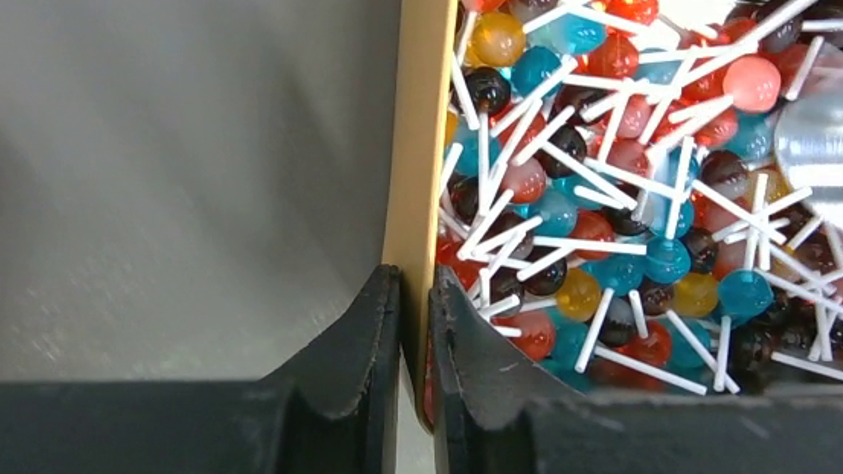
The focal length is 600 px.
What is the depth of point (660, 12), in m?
0.174
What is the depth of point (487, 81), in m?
0.155
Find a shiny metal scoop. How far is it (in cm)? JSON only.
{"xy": [833, 142], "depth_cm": 17.1}
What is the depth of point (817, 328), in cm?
18.4
